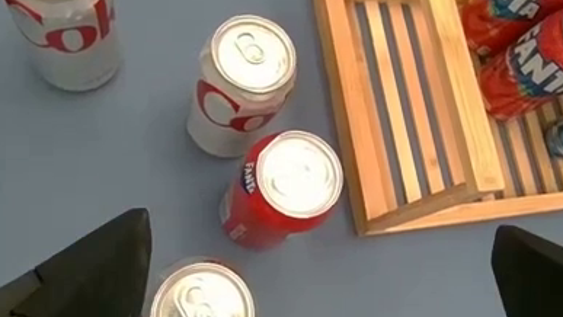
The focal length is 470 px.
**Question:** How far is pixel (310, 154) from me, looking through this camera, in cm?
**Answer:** 29.0

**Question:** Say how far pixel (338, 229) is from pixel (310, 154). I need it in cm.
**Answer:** 13.6

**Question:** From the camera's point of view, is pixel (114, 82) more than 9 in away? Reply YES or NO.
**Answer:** YES

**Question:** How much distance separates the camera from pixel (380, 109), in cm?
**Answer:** 44.8

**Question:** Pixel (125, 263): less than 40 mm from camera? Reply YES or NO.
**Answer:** NO

